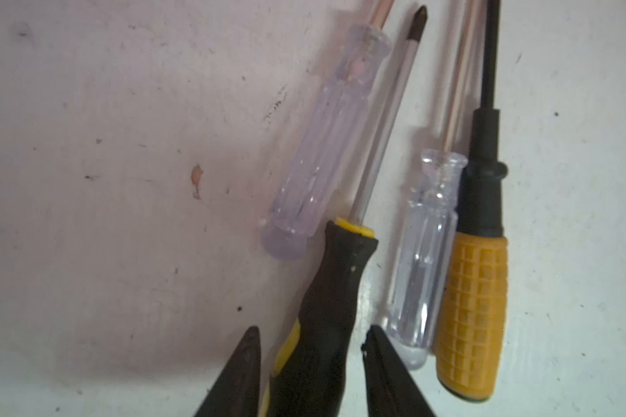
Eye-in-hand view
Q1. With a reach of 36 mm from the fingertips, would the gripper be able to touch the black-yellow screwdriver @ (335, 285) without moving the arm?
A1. Yep

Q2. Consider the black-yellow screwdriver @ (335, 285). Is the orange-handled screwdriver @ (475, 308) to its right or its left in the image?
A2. right

